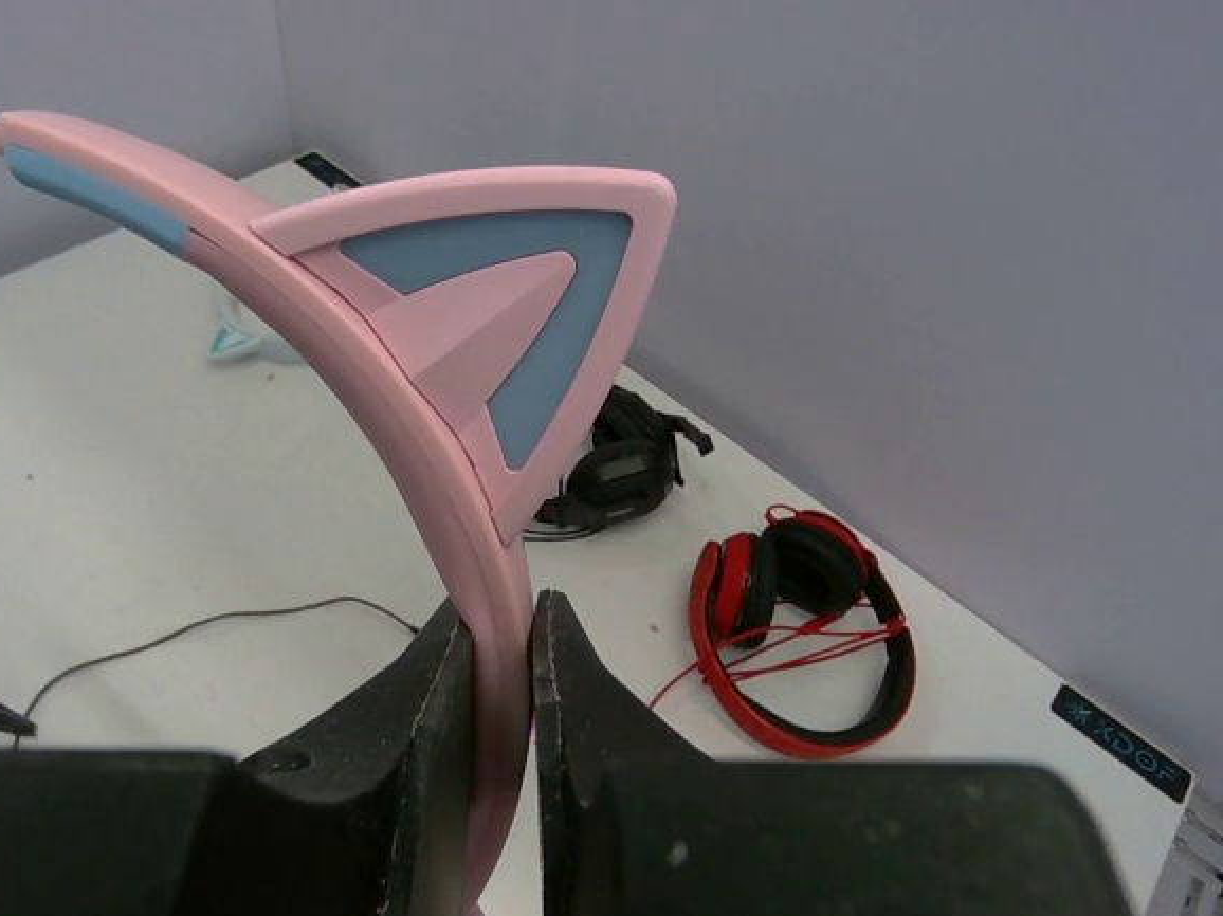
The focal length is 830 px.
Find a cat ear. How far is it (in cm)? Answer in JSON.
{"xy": [502, 295], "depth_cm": 10.6}
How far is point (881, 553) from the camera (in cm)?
74.5
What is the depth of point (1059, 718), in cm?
66.3
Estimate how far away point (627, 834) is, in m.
0.034
